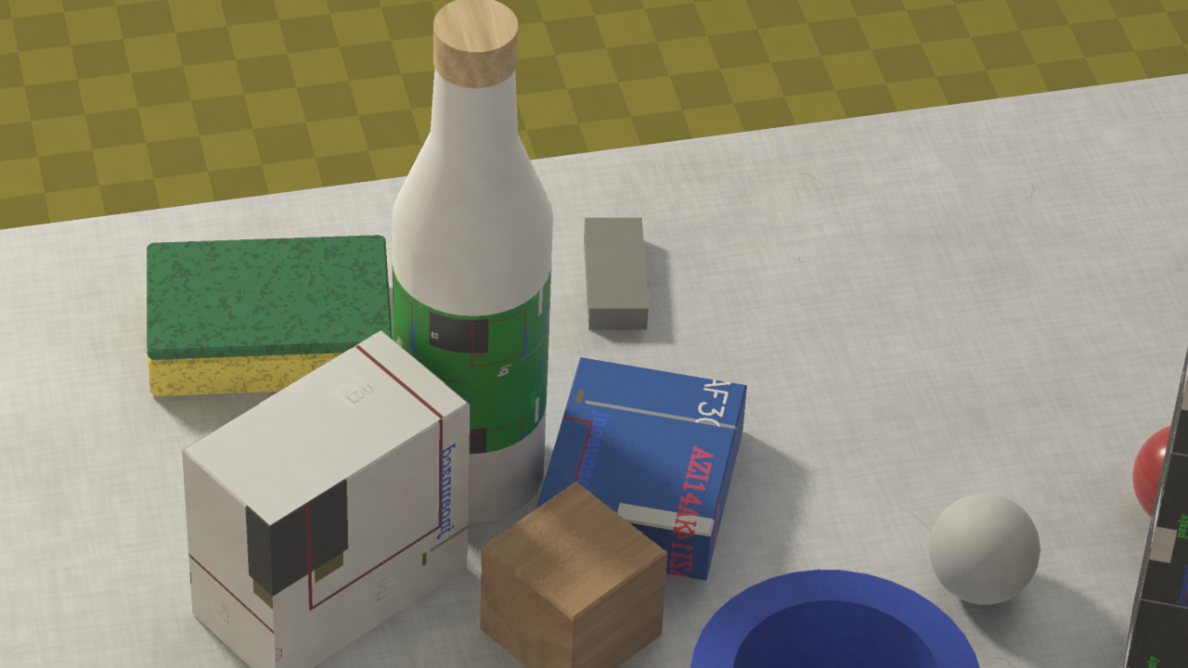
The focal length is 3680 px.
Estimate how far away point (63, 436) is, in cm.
147.4
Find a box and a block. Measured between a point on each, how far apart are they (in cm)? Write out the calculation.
Box: at (328, 507), depth ≈ 133.9 cm
Block: at (573, 585), depth ≈ 136.3 cm
Difference in the image plane ≈ 9.4 cm
Depth difference = 136.3 − 133.9 = 2.4 cm
Straight-line distance = √(difference in the image plane² + depth difference²) = √(9.4² + 2.4²) = 9.7 cm
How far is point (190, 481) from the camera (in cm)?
135.3
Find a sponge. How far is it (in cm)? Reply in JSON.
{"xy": [259, 310], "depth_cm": 148.9}
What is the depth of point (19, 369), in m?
1.500
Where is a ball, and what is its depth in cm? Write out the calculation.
Position in the image: (984, 548)
Opposite edges: (929, 549), (1039, 549)
Apparent size = 1039 − 929 = 110 px
Actual size ≈ 4.2 cm
Depth = focal length × actual size ÷ apparent size = 3680 × 4.2 ÷ 110 = 140.5 cm
